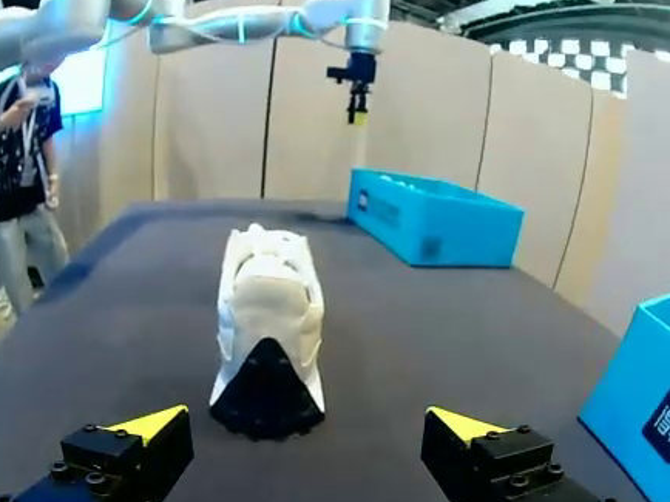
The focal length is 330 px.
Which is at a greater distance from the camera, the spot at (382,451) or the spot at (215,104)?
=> The spot at (215,104)
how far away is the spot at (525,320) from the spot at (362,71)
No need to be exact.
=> Approximately 0.63m
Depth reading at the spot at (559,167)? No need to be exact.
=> Approximately 1.84m
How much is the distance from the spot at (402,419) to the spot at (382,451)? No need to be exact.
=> Approximately 0.04m
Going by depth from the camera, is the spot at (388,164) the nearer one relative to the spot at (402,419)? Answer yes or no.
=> No
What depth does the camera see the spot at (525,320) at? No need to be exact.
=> Approximately 0.45m
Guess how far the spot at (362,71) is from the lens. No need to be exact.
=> Approximately 0.70m
